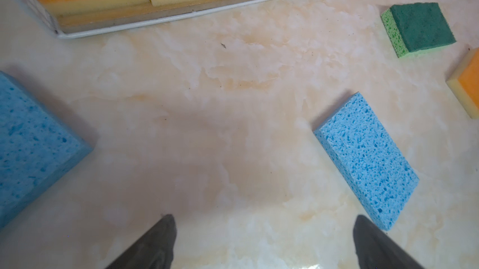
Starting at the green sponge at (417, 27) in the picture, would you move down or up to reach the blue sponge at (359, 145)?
down
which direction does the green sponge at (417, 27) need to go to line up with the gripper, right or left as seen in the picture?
left
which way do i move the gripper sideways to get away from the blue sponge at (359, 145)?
left
